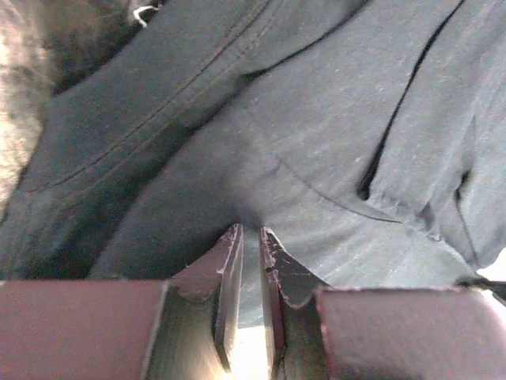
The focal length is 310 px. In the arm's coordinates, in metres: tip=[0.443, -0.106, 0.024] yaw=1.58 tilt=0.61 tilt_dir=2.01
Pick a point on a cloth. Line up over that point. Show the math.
Cloth: pixel (340, 126)
Going straight down, the gripper lands at: (249, 231)
Error right in the picture ≈ 0.052 m
Error up in the picture ≈ 0.042 m
Picture right, in the arm's axes = (cos(yaw), sin(yaw)) = (cos(1.58), sin(1.58)) = (-0.009, 1.000)
Picture up, in the arm's axes = (-sin(yaw), cos(yaw)) = (-1.000, -0.009)
Move = error right × picture right + error up × picture up = 0.052 × (-0.009, 1.000) + 0.042 × (-1.000, -0.009) = (-0.042, 0.052) m
New position = tip + move = (0.443, -0.106) + (-0.042, 0.052) = (0.401, -0.054) m
Distance to move = √((-0.042)² + 0.052²) = 0.067 m
Lined up before the move (within 0.02 m)? 0.067 ≥ 0.02, so no
